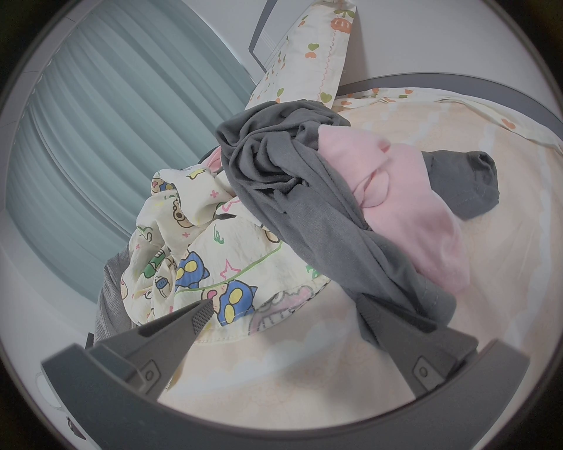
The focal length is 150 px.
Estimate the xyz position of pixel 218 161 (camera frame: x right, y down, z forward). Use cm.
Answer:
(-10.4, -10.6, 23.0)

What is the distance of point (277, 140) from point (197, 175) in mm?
96

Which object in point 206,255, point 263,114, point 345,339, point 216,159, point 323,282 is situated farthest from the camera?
point 216,159

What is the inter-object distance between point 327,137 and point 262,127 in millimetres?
68

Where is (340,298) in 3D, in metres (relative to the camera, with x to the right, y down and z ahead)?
(0.034, 0.041, 0.077)

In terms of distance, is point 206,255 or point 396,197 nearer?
point 396,197

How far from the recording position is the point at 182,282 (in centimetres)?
12.1

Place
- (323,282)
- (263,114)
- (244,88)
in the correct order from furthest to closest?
(244,88)
(263,114)
(323,282)

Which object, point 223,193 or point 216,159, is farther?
point 216,159

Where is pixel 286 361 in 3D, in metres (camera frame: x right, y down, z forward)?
(0.003, 0.077, 0.068)

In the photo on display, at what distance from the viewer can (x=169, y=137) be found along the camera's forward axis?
86.6cm

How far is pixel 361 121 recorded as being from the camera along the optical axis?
0.19 meters

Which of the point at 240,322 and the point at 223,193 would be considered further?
the point at 223,193

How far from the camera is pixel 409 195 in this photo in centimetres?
6.2

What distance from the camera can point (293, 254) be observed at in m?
0.11

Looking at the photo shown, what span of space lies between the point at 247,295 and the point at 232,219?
0.06 metres

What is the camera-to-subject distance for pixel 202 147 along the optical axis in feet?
3.32

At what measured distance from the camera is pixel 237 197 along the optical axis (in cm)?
13.3

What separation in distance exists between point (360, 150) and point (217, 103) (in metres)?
1.35

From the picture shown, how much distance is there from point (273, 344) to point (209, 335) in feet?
0.21

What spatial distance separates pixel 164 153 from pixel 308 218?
4.387 ft

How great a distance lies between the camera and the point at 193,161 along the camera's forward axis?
1027mm

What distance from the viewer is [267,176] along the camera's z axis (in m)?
0.10
